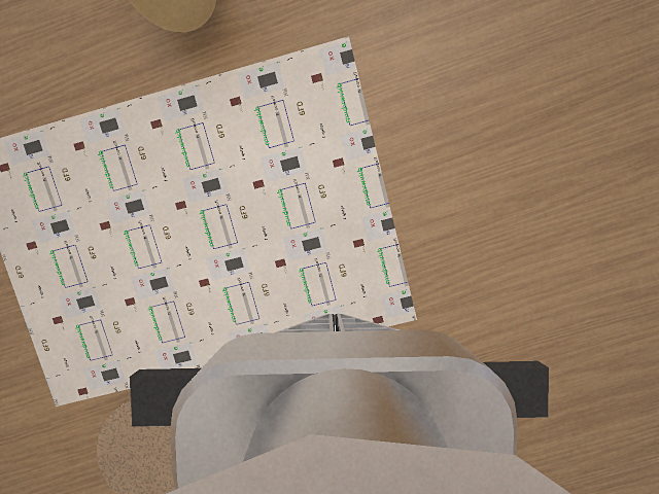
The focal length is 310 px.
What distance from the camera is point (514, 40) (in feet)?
0.692

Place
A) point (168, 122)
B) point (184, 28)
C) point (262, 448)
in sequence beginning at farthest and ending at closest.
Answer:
point (168, 122) → point (184, 28) → point (262, 448)

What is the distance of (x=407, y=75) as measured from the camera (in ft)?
0.706

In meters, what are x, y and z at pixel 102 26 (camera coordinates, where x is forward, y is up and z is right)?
(0.217, 0.157, -0.161)

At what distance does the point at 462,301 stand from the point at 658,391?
0.165 metres

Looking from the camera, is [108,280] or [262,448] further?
[108,280]

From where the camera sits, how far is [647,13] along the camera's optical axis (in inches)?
8.15

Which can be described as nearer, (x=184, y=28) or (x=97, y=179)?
(x=184, y=28)

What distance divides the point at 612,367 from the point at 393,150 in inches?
9.17

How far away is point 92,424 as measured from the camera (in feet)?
0.813

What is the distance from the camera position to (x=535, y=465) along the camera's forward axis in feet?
0.790

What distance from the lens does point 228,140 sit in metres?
0.223

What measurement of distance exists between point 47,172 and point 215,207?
12.8 centimetres

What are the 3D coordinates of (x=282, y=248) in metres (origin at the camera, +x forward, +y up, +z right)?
(0.229, -0.001, -0.035)

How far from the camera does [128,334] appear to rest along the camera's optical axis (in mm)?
239

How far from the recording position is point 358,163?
0.222 m

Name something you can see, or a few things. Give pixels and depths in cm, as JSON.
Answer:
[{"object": "coaster", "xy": [135, 455], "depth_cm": 24.5}]

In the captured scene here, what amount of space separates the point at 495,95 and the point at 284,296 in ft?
0.689
